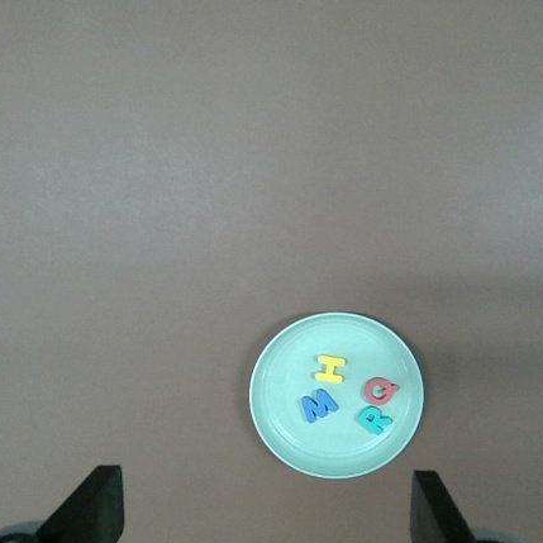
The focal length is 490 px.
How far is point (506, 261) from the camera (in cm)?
56.1
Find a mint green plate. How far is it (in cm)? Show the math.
Pixel: (338, 446)
Opposite edges: (249, 395), (423, 395)
Apparent span = 423 − 249 = 174 px
True span ≈ 19.8 cm
Depth = focal length × true span ÷ apparent span = 490 × 19.8 ÷ 174 = 55.8 cm
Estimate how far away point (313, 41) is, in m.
0.525
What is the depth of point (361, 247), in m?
0.559
